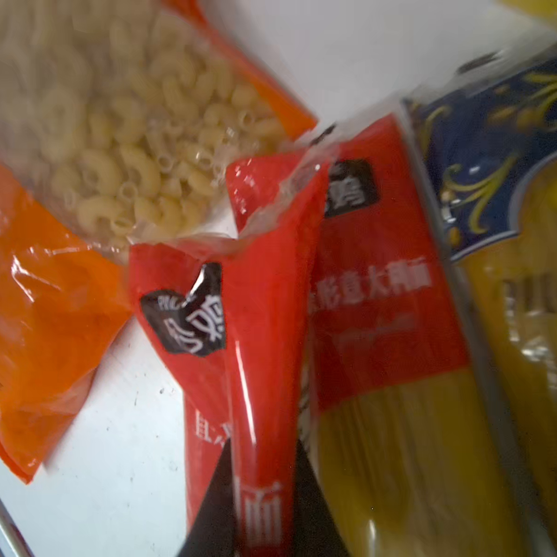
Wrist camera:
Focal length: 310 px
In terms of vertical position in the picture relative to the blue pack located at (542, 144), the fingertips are further down.
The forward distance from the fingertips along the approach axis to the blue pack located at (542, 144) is 5.5 cm.
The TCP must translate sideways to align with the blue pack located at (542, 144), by 10.0 cm to the right.
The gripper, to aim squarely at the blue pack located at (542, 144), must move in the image up.
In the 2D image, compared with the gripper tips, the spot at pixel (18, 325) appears higher.
